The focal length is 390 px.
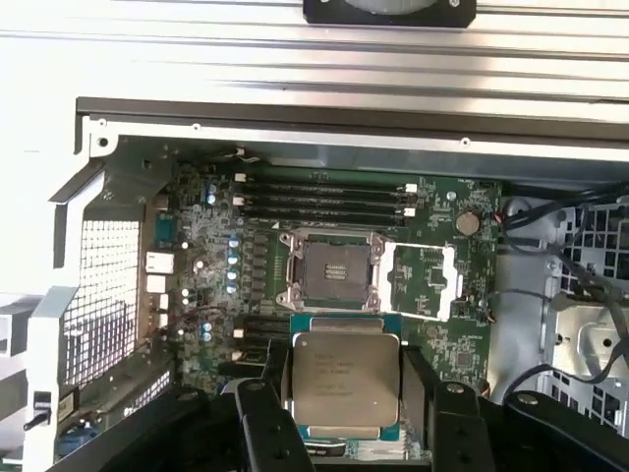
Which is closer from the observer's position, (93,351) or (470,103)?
(93,351)

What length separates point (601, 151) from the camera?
196mm

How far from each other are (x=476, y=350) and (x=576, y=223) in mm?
143

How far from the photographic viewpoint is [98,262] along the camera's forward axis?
0.263 meters

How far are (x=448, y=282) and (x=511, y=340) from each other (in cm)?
10.9

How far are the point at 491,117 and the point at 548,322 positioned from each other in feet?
0.548

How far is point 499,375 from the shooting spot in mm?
366

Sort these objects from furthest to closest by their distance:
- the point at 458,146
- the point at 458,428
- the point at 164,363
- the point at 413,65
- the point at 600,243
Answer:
the point at 413,65, the point at 164,363, the point at 600,243, the point at 458,146, the point at 458,428

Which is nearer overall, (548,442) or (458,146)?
(548,442)

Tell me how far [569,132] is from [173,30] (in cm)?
35.1

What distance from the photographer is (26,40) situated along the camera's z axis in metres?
0.377

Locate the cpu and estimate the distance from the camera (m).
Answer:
[346,378], 0.155 m

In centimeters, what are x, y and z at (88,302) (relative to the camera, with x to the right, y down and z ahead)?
(-14.9, 4.0, 25.3)

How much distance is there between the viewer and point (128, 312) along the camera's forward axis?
0.307 meters

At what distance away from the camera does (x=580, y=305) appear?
10.48 inches

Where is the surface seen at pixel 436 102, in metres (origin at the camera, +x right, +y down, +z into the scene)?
(0.114, -0.130, 0.364)

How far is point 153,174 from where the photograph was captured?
0.925 feet

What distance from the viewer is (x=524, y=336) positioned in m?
0.365
